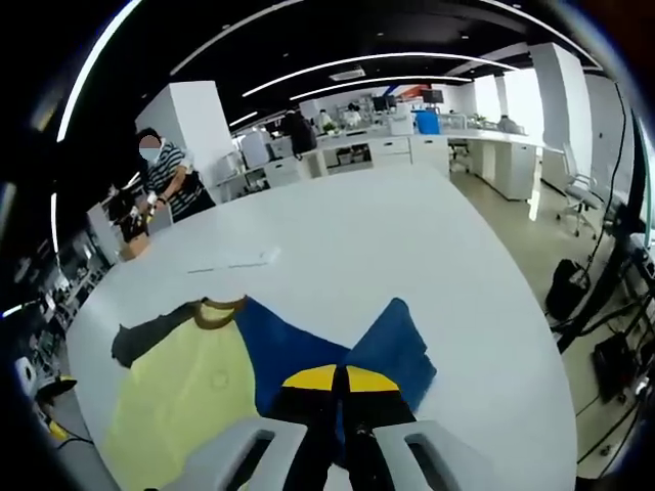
> Please tell me the depth of the spot at pixel [216, 154] as seen from the camera.
(A) 145.0 centimeters (B) 90.4 centimeters (C) 232.5 centimeters (D) 56.4 centimeters
(C) 232.5 centimeters
> Please tell me the depth of the spot at pixel [344, 256] as seen from the camera.
(A) 38.9 centimeters (B) 21.0 centimeters
(A) 38.9 centimeters
> Please tell me the depth of the spot at pixel [361, 174] as seen from the camera.
(A) 121.6 centimeters (B) 79.6 centimeters
(B) 79.6 centimeters
> Please tell me the depth of the spot at pixel [424, 210] as seen from the camera.
(A) 22.1 centimeters (B) 46.2 centimeters
(B) 46.2 centimeters
> Please tell me the depth of the spot at pixel [243, 209] as seen from the camera.
(A) 404.1 centimeters (B) 238.4 centimeters (C) 83.0 centimeters (D) 140.7 centimeters
(C) 83.0 centimeters
